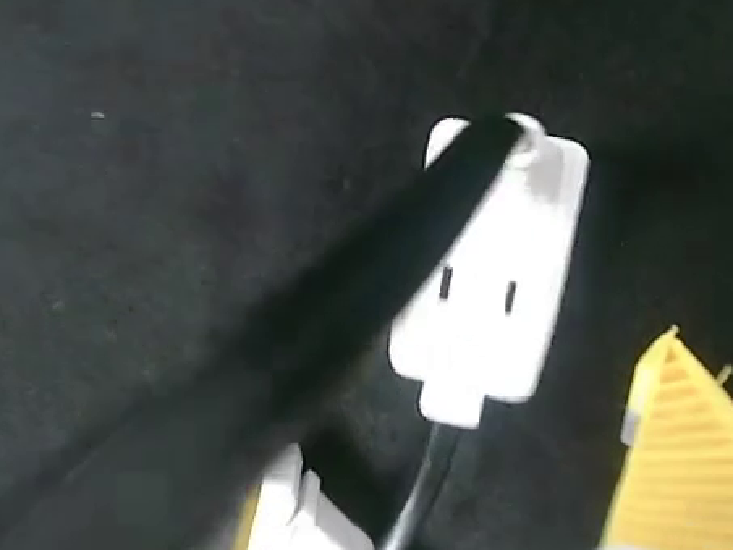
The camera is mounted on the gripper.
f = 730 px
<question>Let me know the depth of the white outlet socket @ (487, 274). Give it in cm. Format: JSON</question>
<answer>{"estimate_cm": 13.1}</answer>
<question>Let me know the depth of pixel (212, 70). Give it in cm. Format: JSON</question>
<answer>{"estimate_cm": 15.8}</answer>
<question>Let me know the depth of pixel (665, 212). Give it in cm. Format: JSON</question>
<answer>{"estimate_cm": 15.0}</answer>
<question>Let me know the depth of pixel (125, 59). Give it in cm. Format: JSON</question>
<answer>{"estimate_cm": 16.0}</answer>
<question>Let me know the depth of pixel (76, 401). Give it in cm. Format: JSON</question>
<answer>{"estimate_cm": 17.0}</answer>
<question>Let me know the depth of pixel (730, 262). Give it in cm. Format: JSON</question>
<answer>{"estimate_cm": 15.0}</answer>
